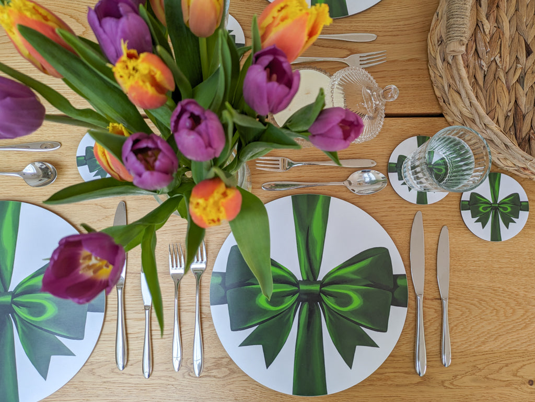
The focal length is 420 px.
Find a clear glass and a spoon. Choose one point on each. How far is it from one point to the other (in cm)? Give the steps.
Clear glass: pixel (449, 162), depth ~ 65.0 cm
Spoon: pixel (352, 183), depth ~ 61.9 cm
Difference across the image ~ 16.0 cm
Depth difference = 65.0 - 61.9 = 3.1 cm
Total distance = sqrt(difference across the image**2 + depth difference**2) = sqrt(16.0**2 + 3.1**2) = 16.3 cm
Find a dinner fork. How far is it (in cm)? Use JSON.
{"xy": [197, 333], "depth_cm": 59.1}
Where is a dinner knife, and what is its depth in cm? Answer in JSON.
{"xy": [119, 299], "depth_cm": 59.2}
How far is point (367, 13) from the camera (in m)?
0.653
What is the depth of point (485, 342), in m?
0.614
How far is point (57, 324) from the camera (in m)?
0.586
